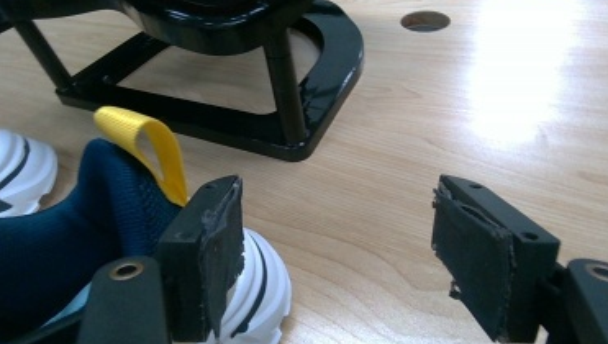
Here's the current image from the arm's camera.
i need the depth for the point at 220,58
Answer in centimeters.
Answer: ~36.7 cm
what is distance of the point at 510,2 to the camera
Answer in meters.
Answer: ~0.378 m
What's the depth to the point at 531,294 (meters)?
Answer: ~0.069 m
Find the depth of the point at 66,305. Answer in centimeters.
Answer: ~14.8 cm
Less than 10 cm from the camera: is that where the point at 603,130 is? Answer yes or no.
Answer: no
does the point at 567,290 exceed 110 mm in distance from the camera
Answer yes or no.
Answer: no
